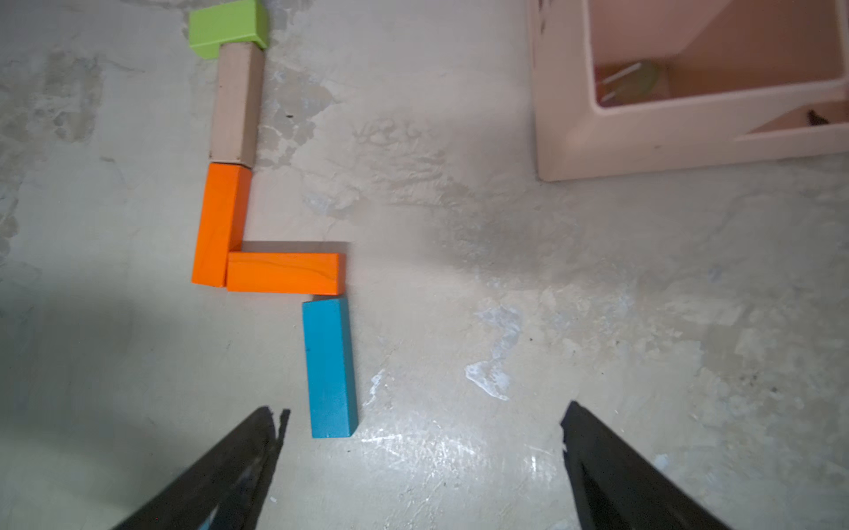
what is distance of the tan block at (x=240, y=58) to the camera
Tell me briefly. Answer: The tan block at (x=240, y=58) sits 9.4 inches from the camera.
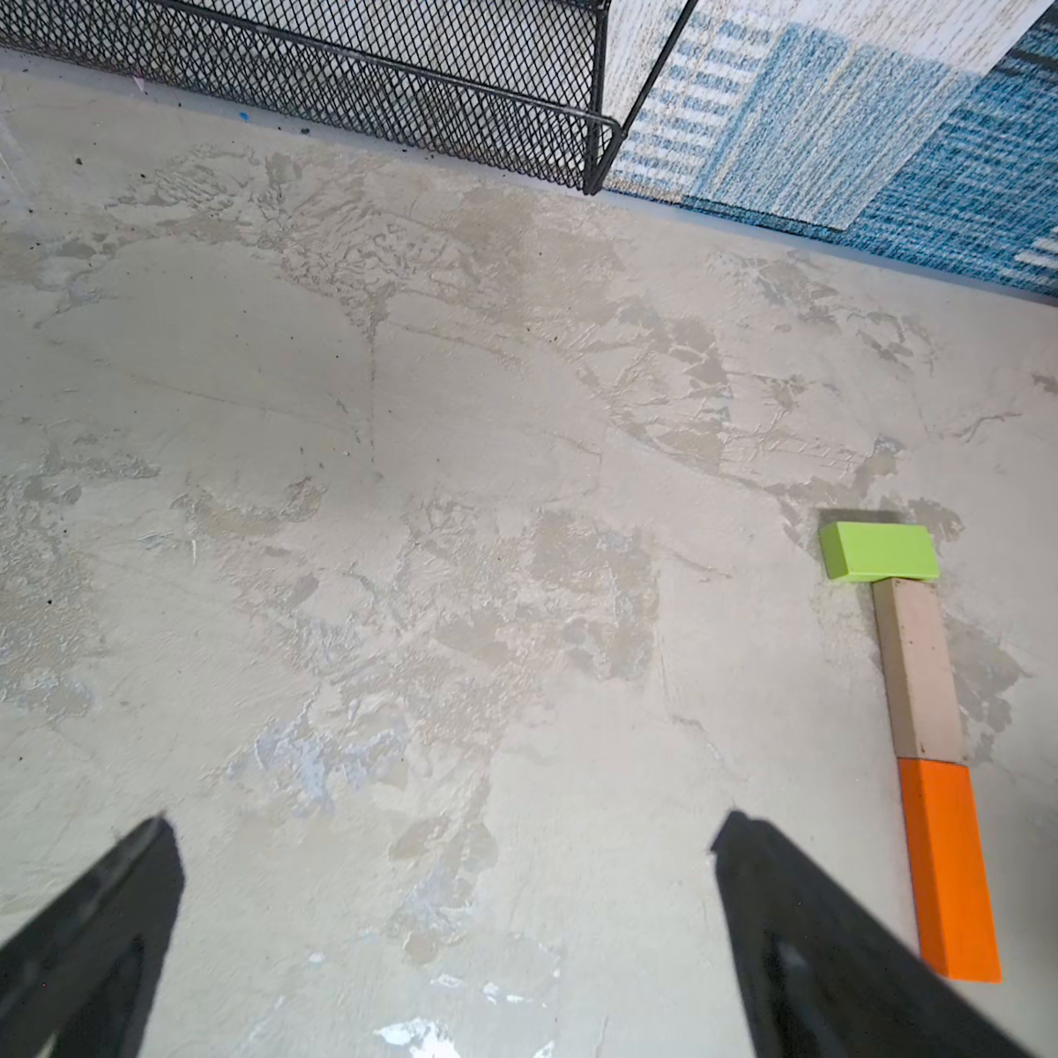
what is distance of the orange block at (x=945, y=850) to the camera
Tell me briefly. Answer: The orange block at (x=945, y=850) sits 11.4 inches from the camera.
